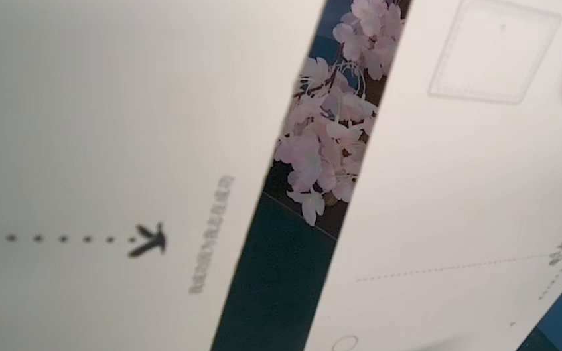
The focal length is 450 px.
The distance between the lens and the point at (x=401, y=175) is 3 inches.
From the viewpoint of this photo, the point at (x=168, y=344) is 4 inches away.
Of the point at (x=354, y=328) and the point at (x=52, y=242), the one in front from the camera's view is the point at (x=52, y=242).
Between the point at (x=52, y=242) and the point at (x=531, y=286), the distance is 5 inches.
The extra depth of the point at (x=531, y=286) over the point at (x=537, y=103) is 2 inches.
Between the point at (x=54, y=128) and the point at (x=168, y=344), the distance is 2 inches.
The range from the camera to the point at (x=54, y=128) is 3 inches.
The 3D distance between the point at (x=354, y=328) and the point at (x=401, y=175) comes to 2 inches.
